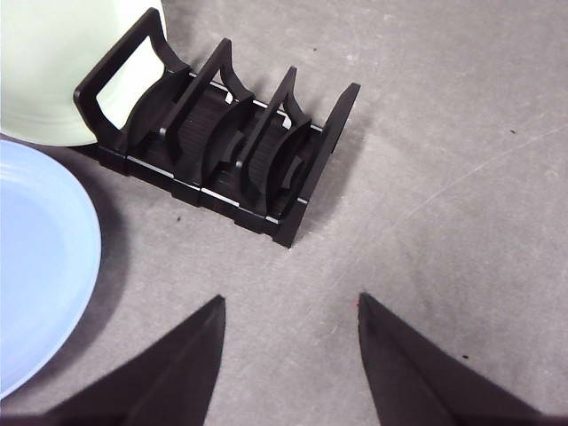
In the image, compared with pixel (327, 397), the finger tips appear higher.
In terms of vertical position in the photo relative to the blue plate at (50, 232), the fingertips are further down.
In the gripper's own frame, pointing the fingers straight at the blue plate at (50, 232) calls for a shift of 18 cm left and 5 cm down.
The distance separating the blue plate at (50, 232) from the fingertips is 25 cm.
